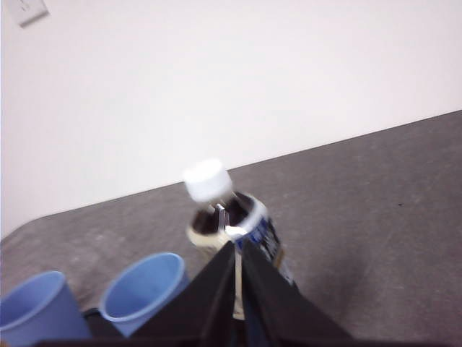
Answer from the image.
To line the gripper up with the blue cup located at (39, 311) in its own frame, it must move 0.181 meters down.
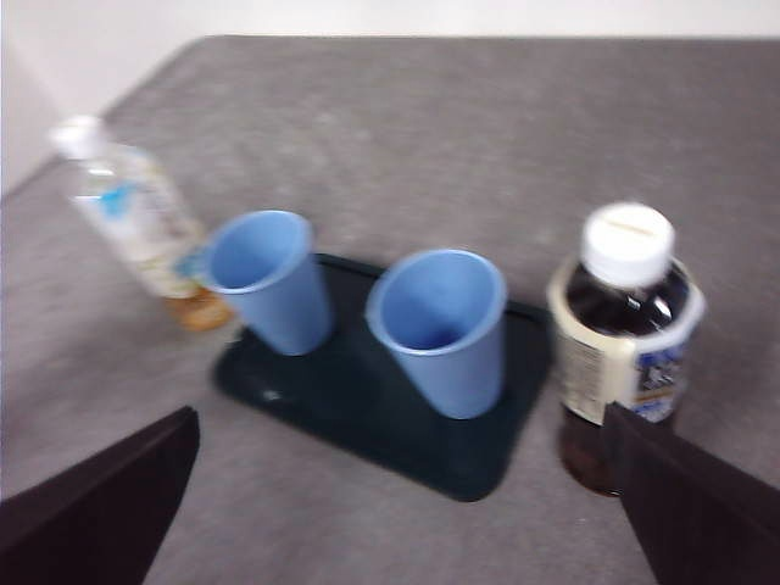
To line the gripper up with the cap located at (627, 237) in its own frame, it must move 0.014 meters up.
